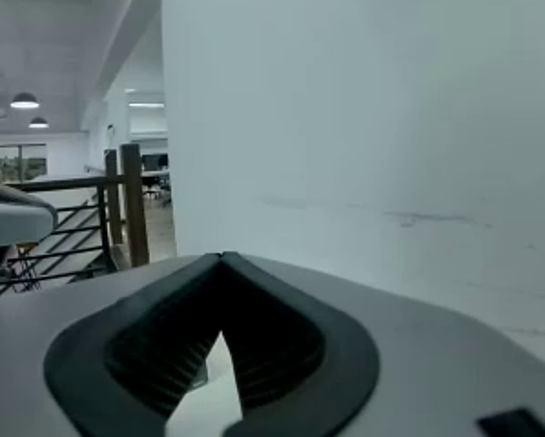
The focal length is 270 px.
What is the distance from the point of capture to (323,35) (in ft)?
1.420

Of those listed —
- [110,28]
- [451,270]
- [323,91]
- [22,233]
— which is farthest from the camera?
[110,28]

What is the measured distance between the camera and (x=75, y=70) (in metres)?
3.873

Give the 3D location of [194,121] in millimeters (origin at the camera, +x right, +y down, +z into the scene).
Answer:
(-273, -332, 894)

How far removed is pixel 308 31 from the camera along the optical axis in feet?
1.486

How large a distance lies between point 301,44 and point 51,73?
578.7 cm

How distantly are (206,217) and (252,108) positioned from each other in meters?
0.446

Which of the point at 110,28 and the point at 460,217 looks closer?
the point at 460,217

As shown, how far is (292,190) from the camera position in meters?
0.603

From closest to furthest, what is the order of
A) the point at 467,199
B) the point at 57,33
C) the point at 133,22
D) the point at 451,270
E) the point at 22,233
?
the point at 22,233, the point at 467,199, the point at 451,270, the point at 133,22, the point at 57,33

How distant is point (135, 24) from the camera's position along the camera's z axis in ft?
4.801

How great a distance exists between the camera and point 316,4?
0.419 metres

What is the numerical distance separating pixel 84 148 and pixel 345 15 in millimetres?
5743

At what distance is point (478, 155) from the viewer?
1.068 ft

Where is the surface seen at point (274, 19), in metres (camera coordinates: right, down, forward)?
(0.019, -0.434, 0.503)

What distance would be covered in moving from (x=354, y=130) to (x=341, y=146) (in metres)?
0.039

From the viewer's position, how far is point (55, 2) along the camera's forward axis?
7.630 feet

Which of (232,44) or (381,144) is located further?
(232,44)

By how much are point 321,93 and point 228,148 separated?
0.357 meters

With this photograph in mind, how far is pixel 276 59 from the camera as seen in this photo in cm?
53.8

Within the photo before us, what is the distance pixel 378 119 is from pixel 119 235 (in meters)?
3.275

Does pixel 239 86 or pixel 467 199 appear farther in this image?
pixel 239 86

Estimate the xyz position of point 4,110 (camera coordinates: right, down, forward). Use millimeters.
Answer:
(-5391, -1727, 3677)
